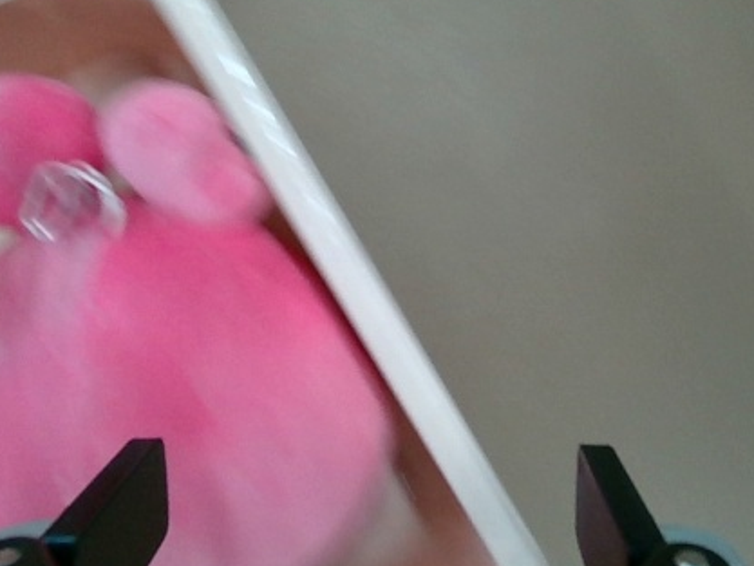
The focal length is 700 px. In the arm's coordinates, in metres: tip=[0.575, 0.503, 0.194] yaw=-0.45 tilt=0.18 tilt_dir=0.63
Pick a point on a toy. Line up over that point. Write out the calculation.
Toy: pixel (141, 311)
Going straight down, the gripper lands at: (373, 395)
Offset right in the image ≈ -0.073 m
Offset up in the image ≈ 0.030 m
Image right, in the arm's axes = (cos(yaw), sin(yaw)) = (cos(-0.45), sin(-0.45)) = (0.900, -0.435)
Image up, in the arm's axes = (-sin(yaw), cos(yaw)) = (0.435, 0.900)
Move = offset right × image right + offset up × image up = -0.073 × (0.900, -0.435) + 0.030 × (0.435, 0.900) = (-0.053, 0.059) m
Goal = tip + move = (0.575, 0.503) + (-0.053, 0.059) = (0.522, 0.562) m
Length of the move = √((-0.053)² + 0.059²) = 0.079 m
Lined up to begin with (within 0.02 m)? 0.079 ≥ 0.02, so no
